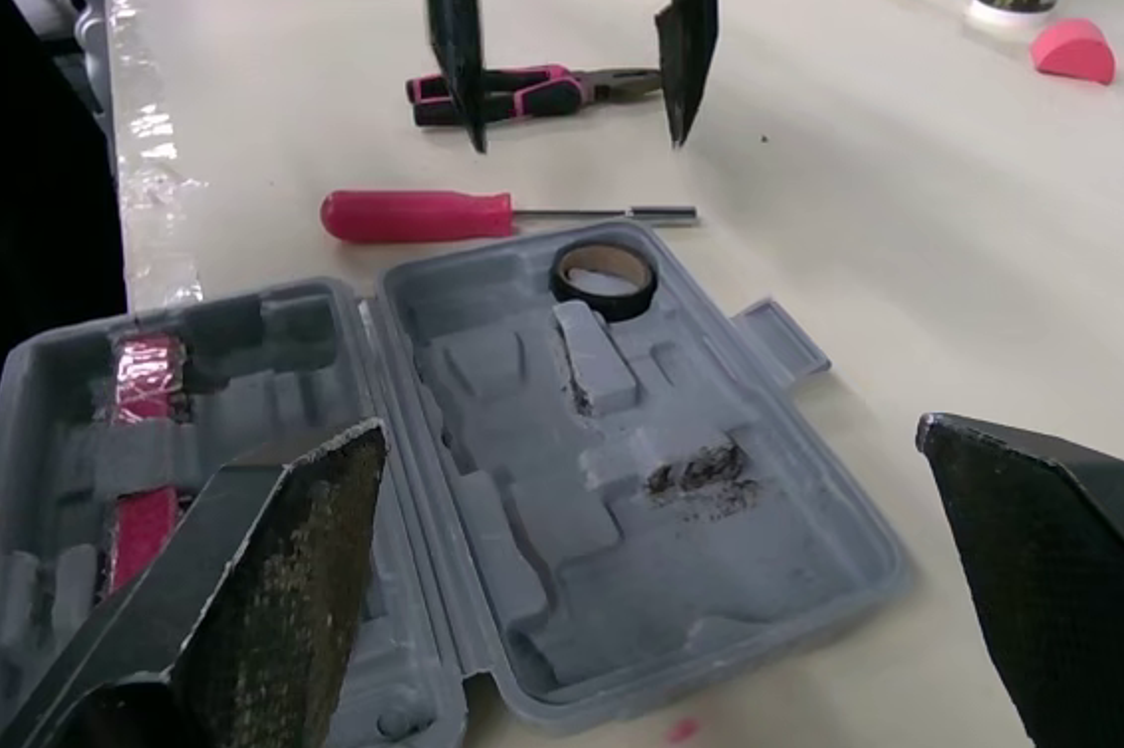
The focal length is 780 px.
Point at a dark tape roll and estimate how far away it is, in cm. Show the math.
Pixel: (600, 256)
Endpoints: (557, 257), (652, 299)
Span in pixels = sqrt((652 - 557)^2 + (299 - 257)^2) = 104 px
Physical span ≈ 4.4 cm
Distance = focal length * physical span / span in pixels = 780 * 4.4 / 104 = 33.0 cm
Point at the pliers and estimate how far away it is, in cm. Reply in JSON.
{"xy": [551, 88], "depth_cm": 44.2}
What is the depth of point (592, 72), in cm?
46.3
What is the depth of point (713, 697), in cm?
20.9
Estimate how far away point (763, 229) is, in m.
0.379
